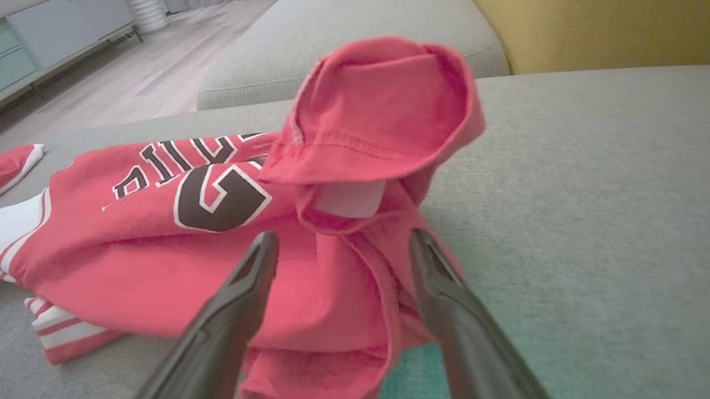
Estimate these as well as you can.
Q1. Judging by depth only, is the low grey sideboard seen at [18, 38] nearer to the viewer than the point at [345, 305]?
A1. No

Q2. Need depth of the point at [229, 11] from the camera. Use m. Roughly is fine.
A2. About 3.03 metres

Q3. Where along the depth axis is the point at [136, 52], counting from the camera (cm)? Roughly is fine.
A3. About 243 centimetres

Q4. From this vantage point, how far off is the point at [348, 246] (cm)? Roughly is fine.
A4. About 13 centimetres

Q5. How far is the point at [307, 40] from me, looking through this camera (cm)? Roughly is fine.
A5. About 59 centimetres

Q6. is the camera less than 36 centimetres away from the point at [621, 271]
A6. Yes

